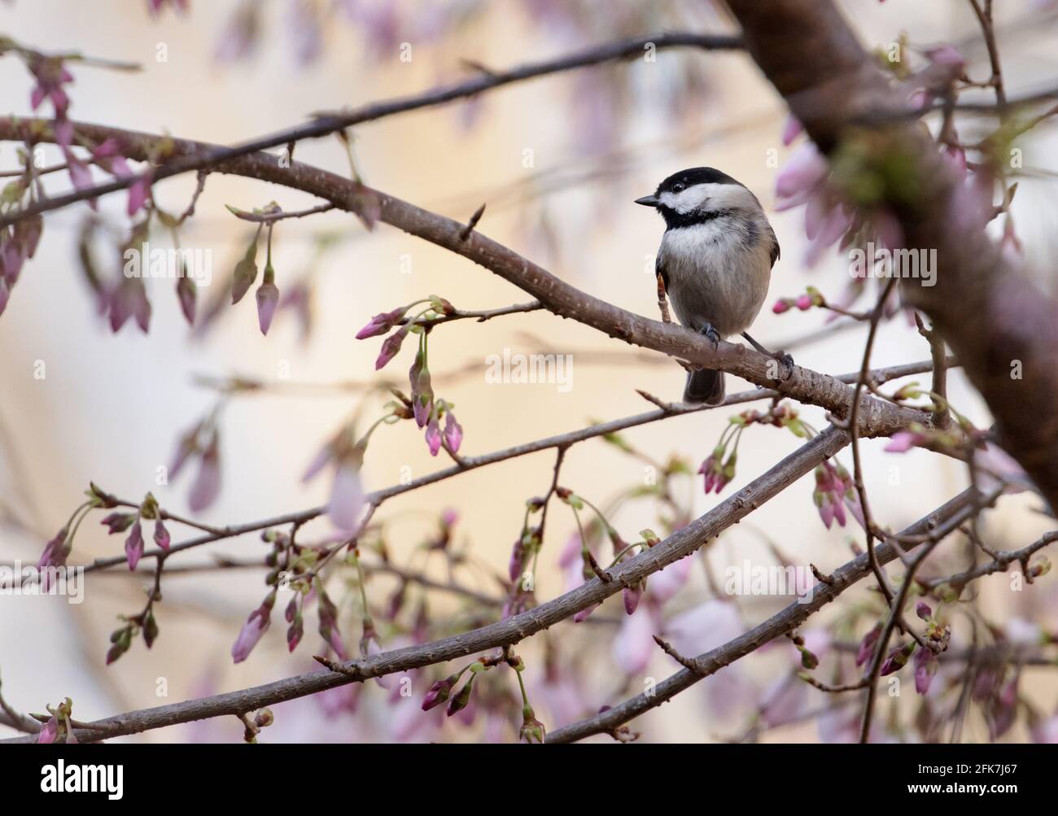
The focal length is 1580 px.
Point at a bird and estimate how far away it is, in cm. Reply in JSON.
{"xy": [714, 262], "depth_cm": 66.5}
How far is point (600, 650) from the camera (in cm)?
69.5
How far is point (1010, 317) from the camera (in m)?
0.377
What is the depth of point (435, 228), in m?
0.416
